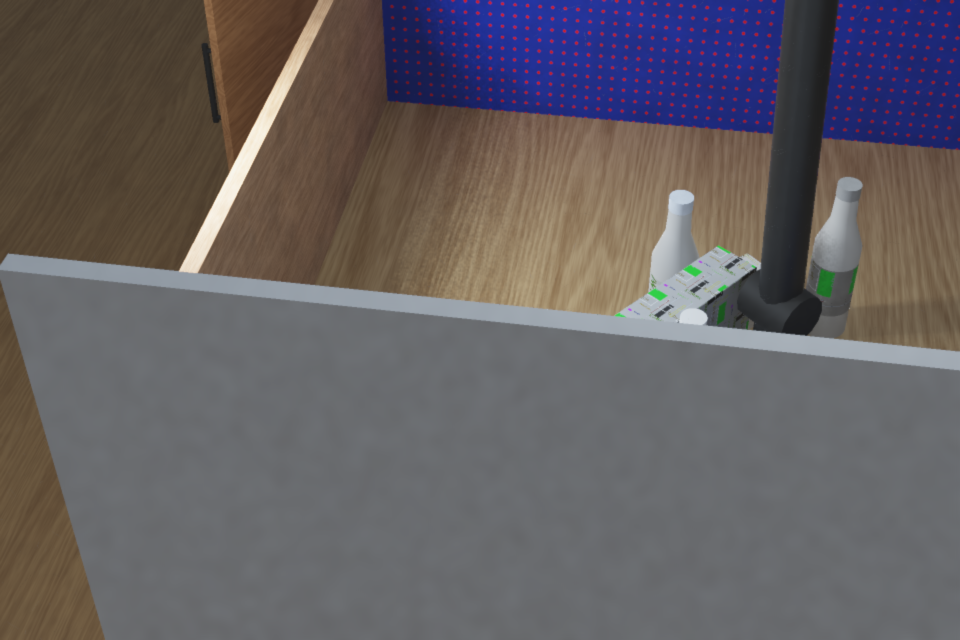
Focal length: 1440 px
Input: How much distance separates the camera from pixel (853, 191)? In feet, please. Leave out the unit.
Output: 5.8
Input: From where this photo was taken, how far away is the bottle at (836, 260)? In feet, please. Leave out the unit.
Output: 6.0
Input: Which is the far one, pixel (766, 499) or pixel (731, 311)?
Output: pixel (731, 311)
Input: From this vantage point, how far off is pixel (335, 366)? In feet, please. Leave out the unit.
Output: 3.7
Input: Please give distance of the bottle at (836, 260) from pixel (731, 311). In feet, please. Leave out the unit.
Output: 0.6
Input: distance from camera to pixel (829, 141)? In feet, please. Leave out the unit.
Output: 7.4
Input: Compare the depth of pixel (186, 486) and pixel (789, 244). Which is farther?
Output: pixel (789, 244)
